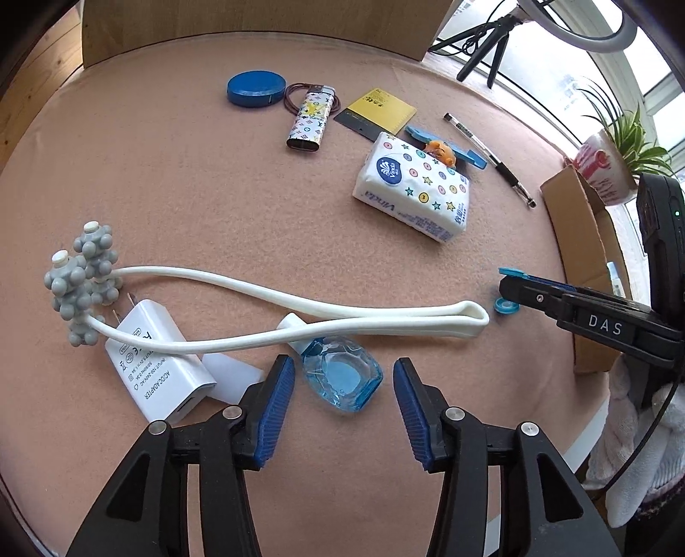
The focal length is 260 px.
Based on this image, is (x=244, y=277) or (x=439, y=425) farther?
(x=244, y=277)

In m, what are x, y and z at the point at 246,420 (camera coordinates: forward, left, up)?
(0.071, 0.031, -0.040)

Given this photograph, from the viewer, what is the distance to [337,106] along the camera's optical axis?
7.36 inches

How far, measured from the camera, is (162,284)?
0.376ft

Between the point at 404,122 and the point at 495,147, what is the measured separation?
148 mm

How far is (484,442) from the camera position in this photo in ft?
0.194

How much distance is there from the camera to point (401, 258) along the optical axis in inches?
6.39

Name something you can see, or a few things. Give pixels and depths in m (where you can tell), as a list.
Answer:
- white massager (274, 308): 0.131 m
- clear blue bottle (343, 377)

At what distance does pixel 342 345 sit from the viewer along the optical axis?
0.396ft

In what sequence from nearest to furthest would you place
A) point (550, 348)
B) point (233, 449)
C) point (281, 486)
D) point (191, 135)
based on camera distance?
point (233, 449), point (281, 486), point (191, 135), point (550, 348)

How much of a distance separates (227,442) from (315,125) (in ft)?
0.619

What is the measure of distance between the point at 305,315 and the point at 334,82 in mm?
230

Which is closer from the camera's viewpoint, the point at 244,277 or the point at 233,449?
the point at 233,449

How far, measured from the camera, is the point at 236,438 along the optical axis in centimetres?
6.5

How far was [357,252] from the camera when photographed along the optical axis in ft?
0.505

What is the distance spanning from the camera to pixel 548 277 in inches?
8.62

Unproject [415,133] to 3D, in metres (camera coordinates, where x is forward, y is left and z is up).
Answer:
(0.185, -0.059, 0.131)

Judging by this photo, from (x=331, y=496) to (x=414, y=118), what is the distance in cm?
31.4
